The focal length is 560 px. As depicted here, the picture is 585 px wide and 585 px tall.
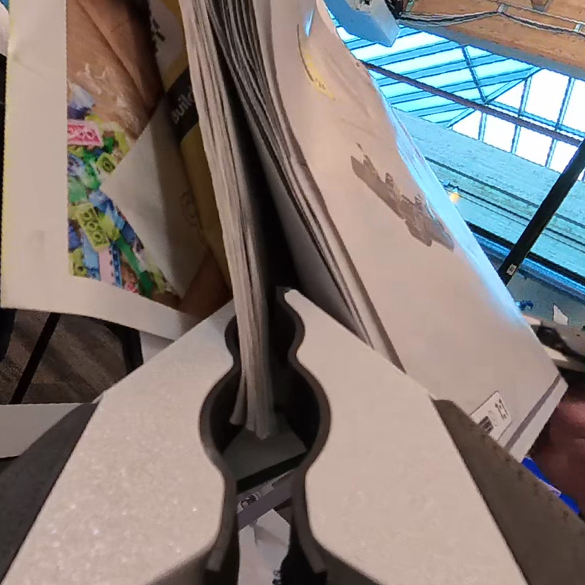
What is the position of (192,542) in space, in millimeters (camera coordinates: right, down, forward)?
(-13, 32, 67)

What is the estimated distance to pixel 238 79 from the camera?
5.31 inches

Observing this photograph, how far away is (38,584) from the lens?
6.1 centimetres

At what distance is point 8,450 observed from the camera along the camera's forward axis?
1.223 feet

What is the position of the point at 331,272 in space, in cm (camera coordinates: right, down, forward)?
(0.9, -0.3, 14.2)

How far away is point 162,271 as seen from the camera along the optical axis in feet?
0.438

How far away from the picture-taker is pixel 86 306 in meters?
0.111

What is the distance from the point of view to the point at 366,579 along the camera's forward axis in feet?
0.207

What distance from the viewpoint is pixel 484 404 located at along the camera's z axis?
9.54 inches

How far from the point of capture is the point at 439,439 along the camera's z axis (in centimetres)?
8.6

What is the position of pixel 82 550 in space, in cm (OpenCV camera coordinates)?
(-2.7, 3.3, 6.5)

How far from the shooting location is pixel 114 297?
0.118 meters
